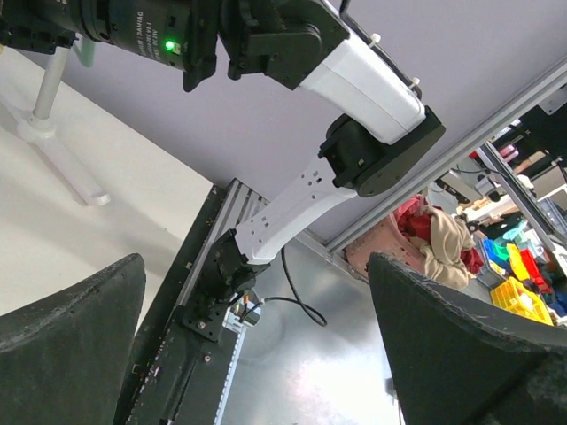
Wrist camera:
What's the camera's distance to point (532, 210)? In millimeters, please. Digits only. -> 862
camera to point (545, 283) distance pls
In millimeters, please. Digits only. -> 3799
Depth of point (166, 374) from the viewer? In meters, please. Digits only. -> 0.545
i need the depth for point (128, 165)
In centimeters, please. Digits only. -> 73.8
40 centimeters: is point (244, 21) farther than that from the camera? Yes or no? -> No
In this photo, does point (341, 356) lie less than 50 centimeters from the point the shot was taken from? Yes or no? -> No
